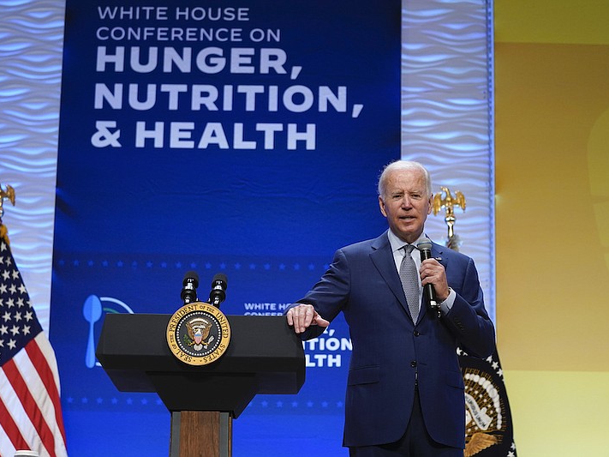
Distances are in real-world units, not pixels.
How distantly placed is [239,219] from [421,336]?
5016 millimetres

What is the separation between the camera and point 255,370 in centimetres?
467

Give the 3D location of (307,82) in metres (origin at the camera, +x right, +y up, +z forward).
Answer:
(0.02, 0.85, 10.31)

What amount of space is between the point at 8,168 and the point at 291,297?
5.88 feet

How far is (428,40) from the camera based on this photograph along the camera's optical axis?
1039 centimetres

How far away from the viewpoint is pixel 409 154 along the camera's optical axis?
1012 cm

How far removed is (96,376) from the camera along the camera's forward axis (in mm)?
9601

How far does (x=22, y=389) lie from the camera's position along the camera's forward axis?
9.09 meters

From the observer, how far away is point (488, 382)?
30.0 ft

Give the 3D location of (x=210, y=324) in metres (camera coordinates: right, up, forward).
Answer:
(-0.25, -0.25, 4.64)

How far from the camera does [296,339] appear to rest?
478 centimetres

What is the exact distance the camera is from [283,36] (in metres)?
10.4

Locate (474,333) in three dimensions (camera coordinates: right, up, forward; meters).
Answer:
(0.49, -0.30, 5.02)

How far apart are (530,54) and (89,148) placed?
264 cm

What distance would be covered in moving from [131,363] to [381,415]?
2.43 ft

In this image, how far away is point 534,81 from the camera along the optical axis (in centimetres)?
1030

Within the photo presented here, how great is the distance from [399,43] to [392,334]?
18.2ft

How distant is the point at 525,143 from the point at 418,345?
526 cm
